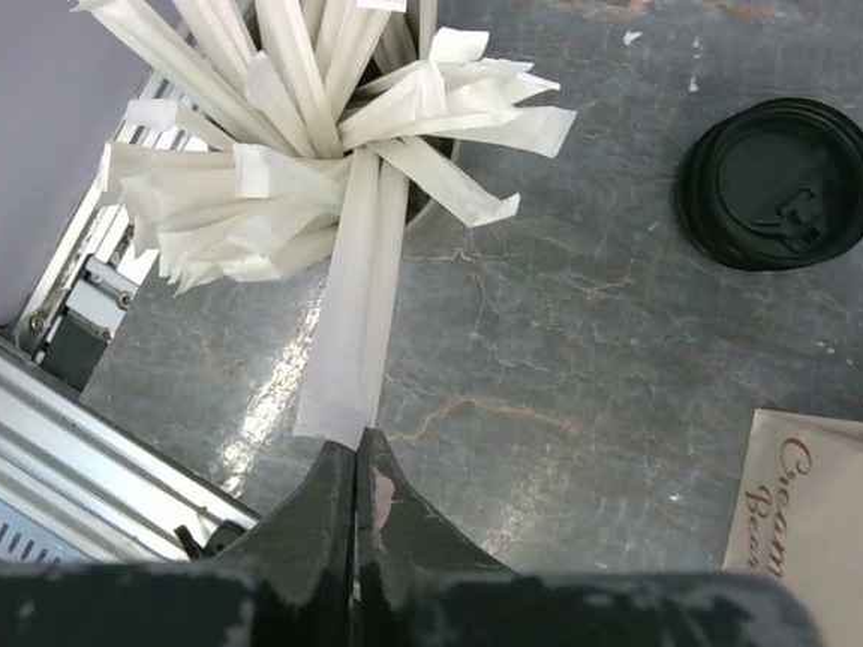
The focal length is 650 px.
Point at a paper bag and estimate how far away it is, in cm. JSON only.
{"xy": [860, 524], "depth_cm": 30.6}
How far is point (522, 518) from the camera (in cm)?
42.9
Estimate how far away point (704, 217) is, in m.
0.36
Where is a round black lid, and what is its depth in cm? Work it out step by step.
Location: (781, 171)
Edge pixels: (751, 108), (804, 266)
Size in pixels = sqrt((804 - 751)^2 + (266 - 108)^2) = 167 px
Physical size ≈ 9.1 cm
Distance from the camera = focal length * physical size / size in pixels = 650 * 9.1 / 167 = 35.4 cm
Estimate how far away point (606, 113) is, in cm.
39.3
